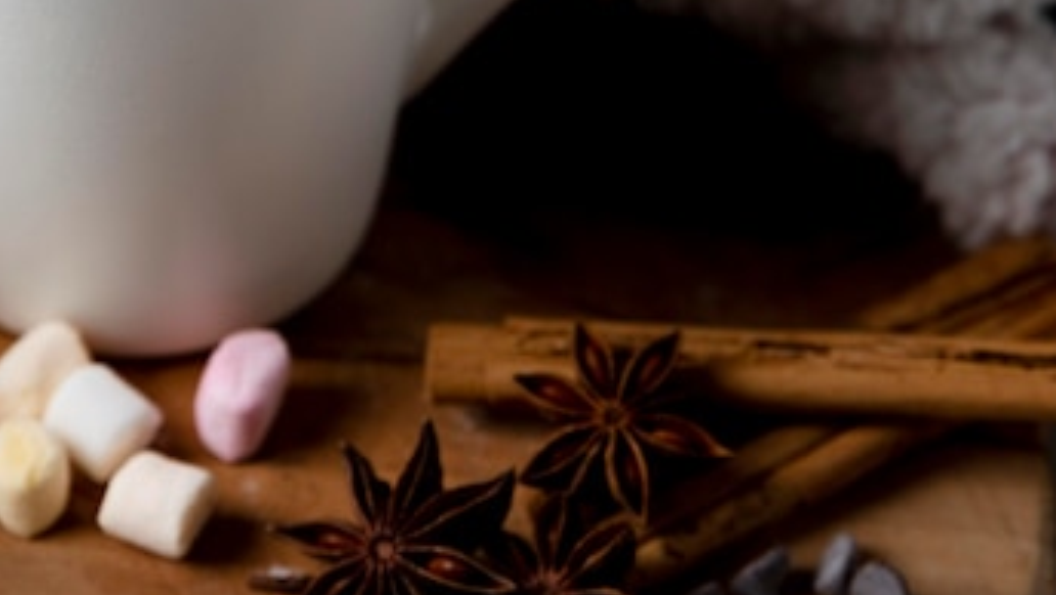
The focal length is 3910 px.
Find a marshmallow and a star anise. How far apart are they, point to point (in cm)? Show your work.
Marshmallow: pixel (240, 391), depth: about 42.0 cm
Star anise: pixel (400, 559), depth: about 40.2 cm
Offset across the image: about 2.3 cm
Depth offset = 42.0 - 40.2 = 1.8 cm
Straight-line distance = sqrt(offset across the image^2 + depth offset^2) = sqrt(2.3^2 + 1.8^2) = 2.9 cm
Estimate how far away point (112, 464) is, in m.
0.417
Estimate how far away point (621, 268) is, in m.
0.455
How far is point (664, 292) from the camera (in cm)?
45.2
